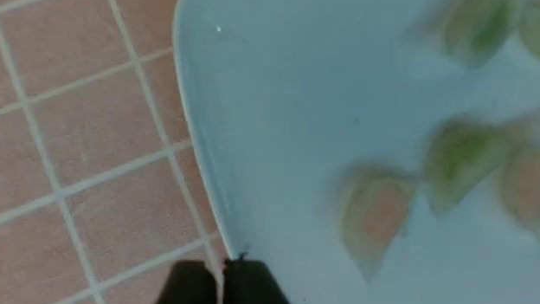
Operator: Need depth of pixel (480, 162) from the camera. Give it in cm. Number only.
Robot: 33.0
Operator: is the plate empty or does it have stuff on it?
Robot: has several items on it
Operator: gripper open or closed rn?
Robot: looks closed or nearly closed
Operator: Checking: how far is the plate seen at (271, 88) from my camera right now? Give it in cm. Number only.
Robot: 32.1
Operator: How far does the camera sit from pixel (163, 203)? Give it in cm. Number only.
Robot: 31.3
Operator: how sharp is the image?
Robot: It's blurry, especially the items on the right side.
